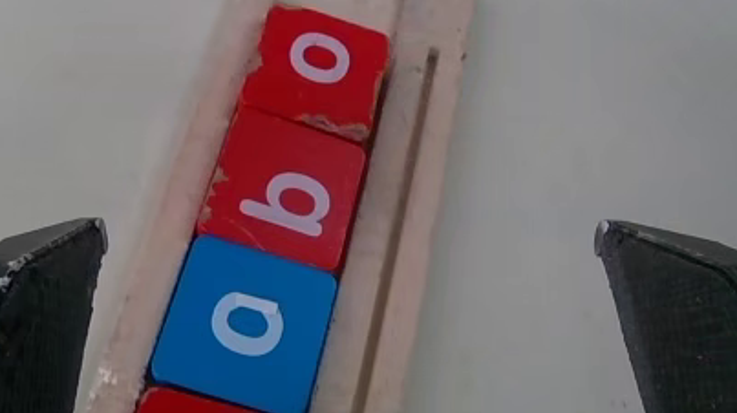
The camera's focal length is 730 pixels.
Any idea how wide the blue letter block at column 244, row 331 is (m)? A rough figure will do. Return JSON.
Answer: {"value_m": 0.03}
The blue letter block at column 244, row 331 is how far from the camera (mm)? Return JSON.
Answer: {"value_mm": 140}
